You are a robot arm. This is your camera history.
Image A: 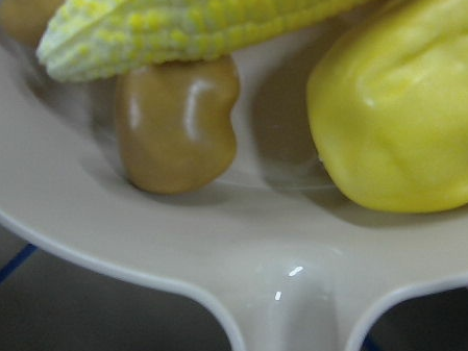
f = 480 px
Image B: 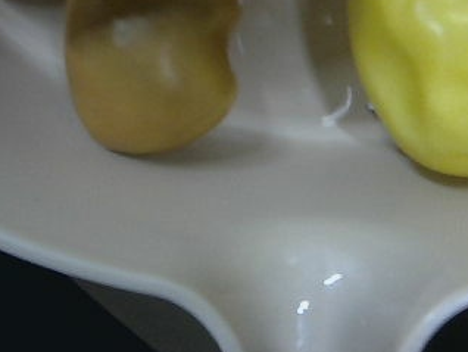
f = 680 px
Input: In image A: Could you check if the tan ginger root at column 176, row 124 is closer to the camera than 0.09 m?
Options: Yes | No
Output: No
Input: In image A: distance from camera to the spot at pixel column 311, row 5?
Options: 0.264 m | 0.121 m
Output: 0.121 m
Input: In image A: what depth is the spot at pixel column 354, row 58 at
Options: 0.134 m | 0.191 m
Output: 0.134 m
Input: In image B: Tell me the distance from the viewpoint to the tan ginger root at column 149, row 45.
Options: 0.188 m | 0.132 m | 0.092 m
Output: 0.132 m
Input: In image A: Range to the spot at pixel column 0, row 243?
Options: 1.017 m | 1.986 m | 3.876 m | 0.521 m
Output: 0.521 m
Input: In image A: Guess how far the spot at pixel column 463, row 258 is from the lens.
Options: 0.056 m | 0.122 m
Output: 0.122 m
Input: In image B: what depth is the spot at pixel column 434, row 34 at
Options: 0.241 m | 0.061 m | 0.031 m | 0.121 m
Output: 0.121 m
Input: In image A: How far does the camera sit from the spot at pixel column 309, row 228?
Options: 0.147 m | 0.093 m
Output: 0.147 m
